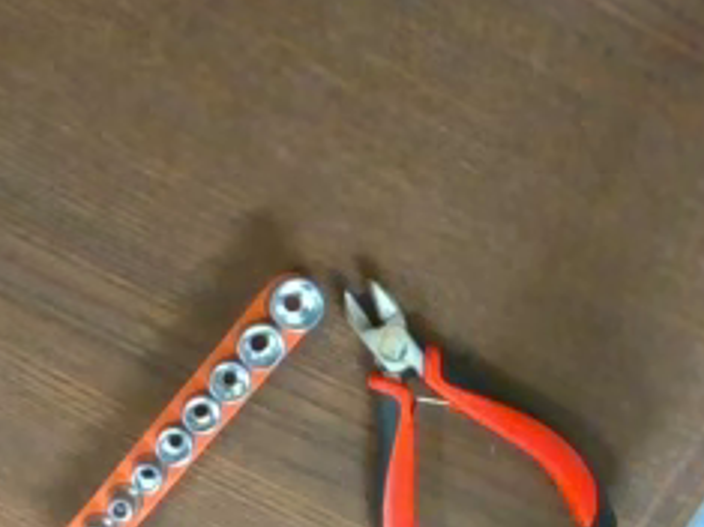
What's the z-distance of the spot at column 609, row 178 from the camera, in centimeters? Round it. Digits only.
33
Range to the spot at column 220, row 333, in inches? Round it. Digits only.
12
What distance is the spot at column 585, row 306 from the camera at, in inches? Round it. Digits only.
13
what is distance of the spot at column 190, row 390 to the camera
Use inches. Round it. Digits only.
12
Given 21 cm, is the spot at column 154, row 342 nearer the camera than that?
No
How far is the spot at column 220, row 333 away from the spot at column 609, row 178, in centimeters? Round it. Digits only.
13
